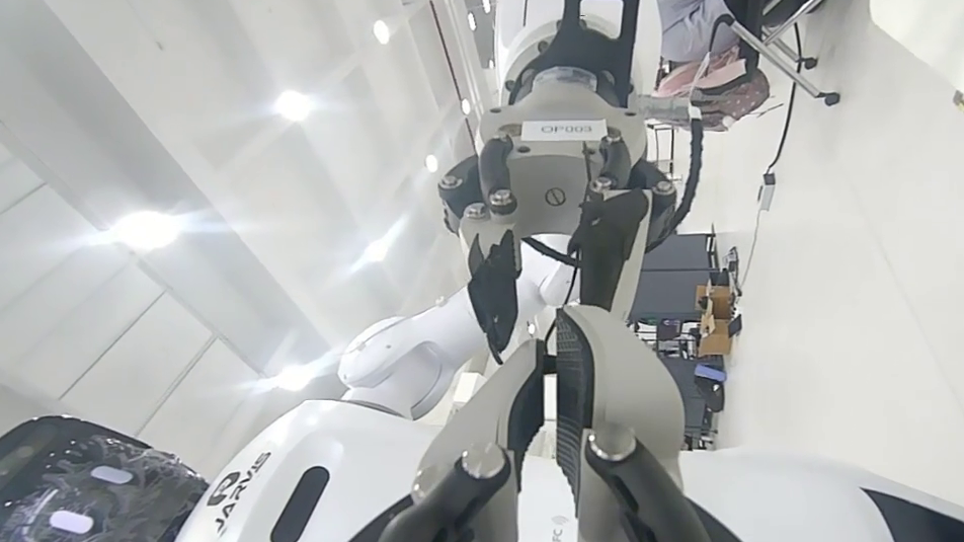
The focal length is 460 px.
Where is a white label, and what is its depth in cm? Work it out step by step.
Location: (539, 128)
Edge pixels: (522, 131), (605, 129)
Apparent span = sqrt((605 - 522)**2 + (131 - 129)**2) = 83 px
Physical span ~ 3.7 cm
Depth = focal length * physical span / apparent span = 460 * 3.7 / 83 = 20.5 cm
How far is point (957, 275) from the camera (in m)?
1.356
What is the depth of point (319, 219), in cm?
472.3
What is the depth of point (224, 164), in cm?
390.0
